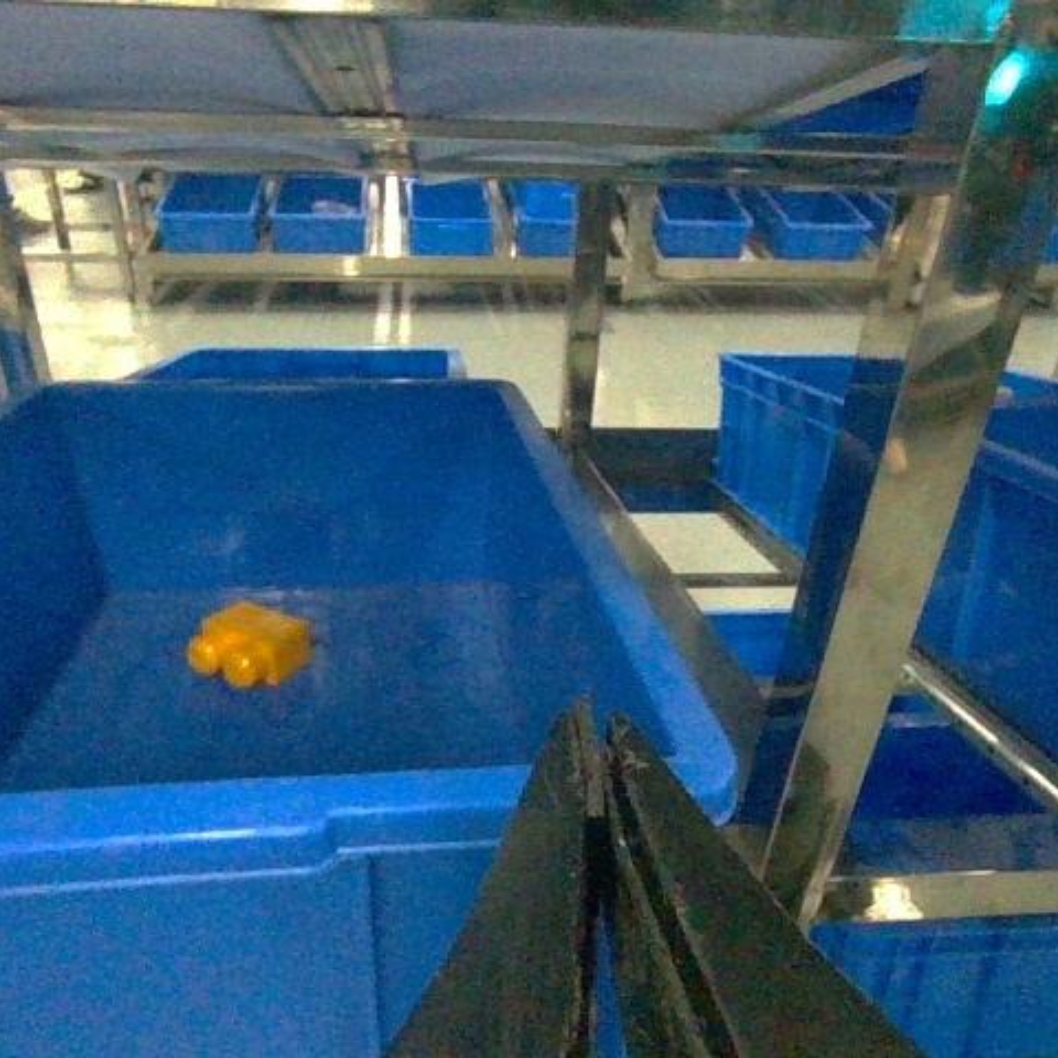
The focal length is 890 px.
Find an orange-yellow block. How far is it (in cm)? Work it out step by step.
Location: (254, 644)
Edge pixels: (200, 630), (305, 665)
Size in the image = sqrt((305 - 200)^2 + (665 - 630)^2) = 111 px
Real size: about 7.3 cm
Depth = focal length * real size / size in the image = 890 * 7.3 / 111 = 58.5 cm
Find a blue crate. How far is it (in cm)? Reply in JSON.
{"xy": [67, 847], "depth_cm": 20.9}
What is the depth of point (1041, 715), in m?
0.560
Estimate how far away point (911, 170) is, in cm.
28.9
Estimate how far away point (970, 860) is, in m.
0.468
